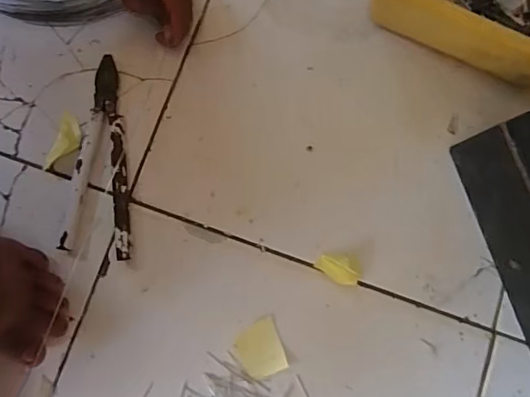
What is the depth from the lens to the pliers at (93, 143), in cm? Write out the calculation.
Edge pixels: (109, 54), (68, 253)
True span across the line of sight ≈ 21.9 cm
Span in pixels = √((109 - 68)² + (253 - 54)²) = 203 px
Focal length ≈ 480 px
Depth = focal length × true span / span in pixels = 480 × 21.9 / 203 = 51.8 cm
